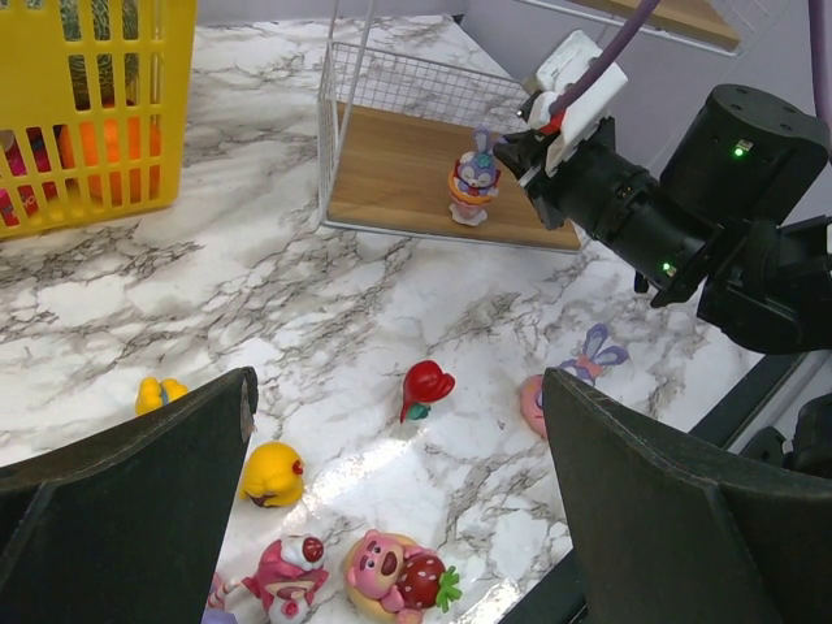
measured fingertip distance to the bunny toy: 37.9cm
